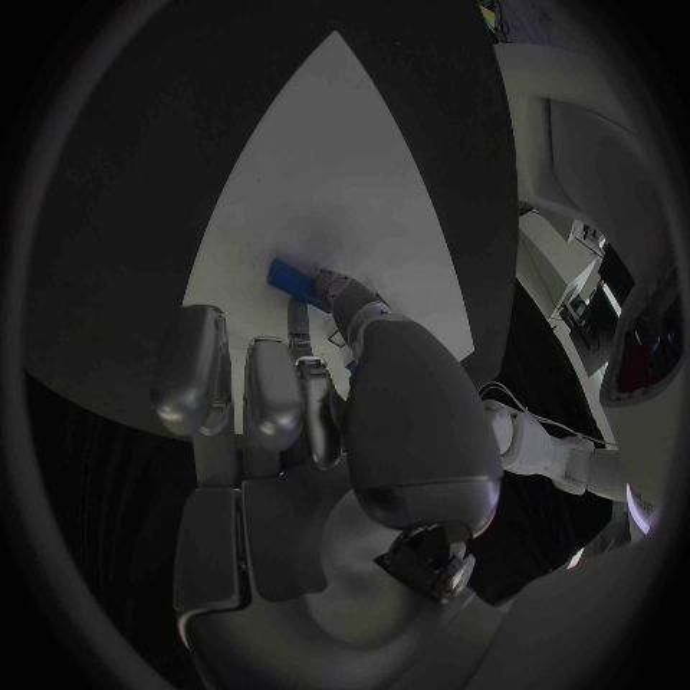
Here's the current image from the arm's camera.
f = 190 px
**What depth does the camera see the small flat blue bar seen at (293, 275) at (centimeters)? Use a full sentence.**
The distance from the camera to the small flat blue bar seen at (293, 275) is 13.0 cm.

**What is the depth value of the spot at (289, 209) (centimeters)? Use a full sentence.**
The range from the camera to the spot at (289, 209) is 10.8 cm.

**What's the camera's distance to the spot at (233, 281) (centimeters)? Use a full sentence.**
The photo places the spot at (233, 281) at a depth of 13.0 cm.

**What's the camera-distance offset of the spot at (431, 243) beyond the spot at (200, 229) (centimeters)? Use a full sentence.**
Measured from the camera, the spot at (431, 243) sits behind the spot at (200, 229) by 5.4 cm.

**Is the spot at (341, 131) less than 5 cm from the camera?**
nope

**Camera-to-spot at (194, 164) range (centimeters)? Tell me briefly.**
The camera depth at the spot at (194, 164) is 7.2 cm.

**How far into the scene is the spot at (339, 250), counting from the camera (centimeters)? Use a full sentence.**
The distance between the lens and the spot at (339, 250) is 13.9 cm.

